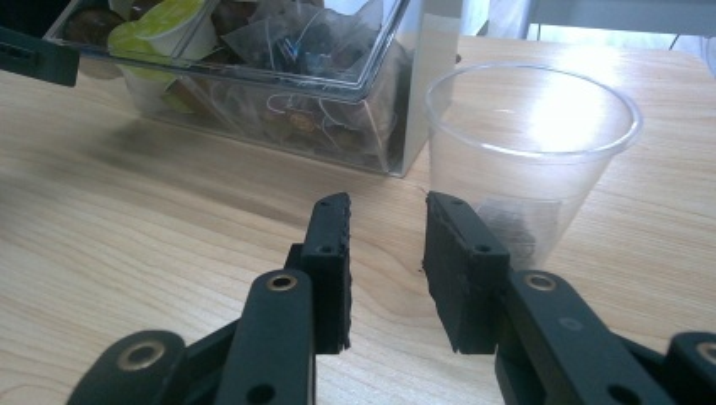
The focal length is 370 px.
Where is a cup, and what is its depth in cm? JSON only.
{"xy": [532, 125], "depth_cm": 15.1}
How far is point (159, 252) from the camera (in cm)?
21.1
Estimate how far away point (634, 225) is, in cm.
20.5
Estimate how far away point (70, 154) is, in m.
0.30
